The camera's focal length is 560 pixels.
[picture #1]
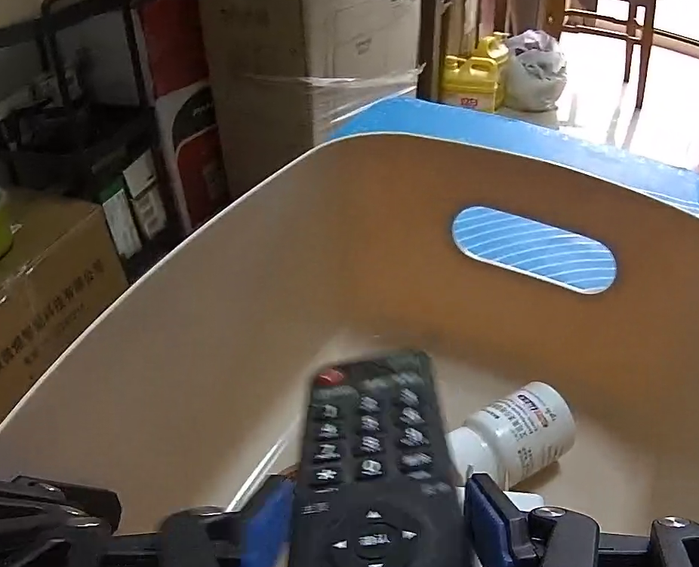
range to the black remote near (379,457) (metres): 0.15
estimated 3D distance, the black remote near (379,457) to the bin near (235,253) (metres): 0.11
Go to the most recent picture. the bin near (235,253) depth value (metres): 0.22
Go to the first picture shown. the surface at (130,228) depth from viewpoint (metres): 1.06
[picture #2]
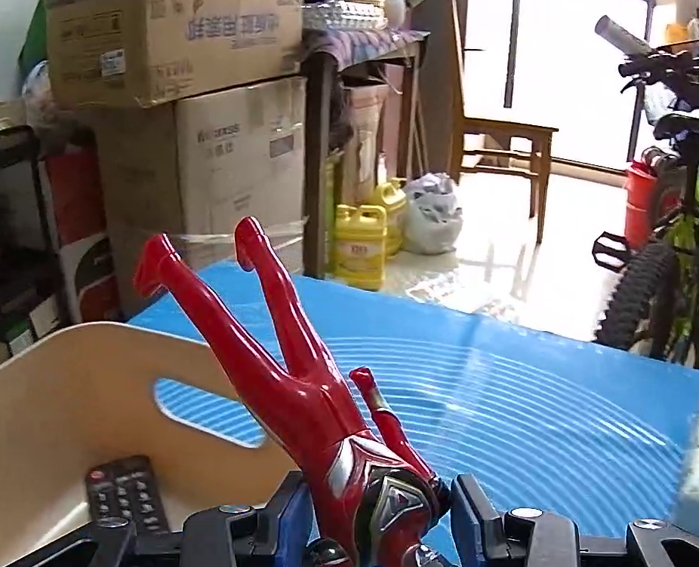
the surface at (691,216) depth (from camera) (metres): 0.85
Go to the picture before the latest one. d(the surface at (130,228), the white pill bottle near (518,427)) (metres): 0.99
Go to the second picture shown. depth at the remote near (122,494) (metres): 0.32
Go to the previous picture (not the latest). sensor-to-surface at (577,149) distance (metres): 0.49
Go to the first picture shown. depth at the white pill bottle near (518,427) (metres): 0.23
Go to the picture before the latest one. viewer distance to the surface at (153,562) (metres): 0.08
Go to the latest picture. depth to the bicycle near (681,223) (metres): 0.86
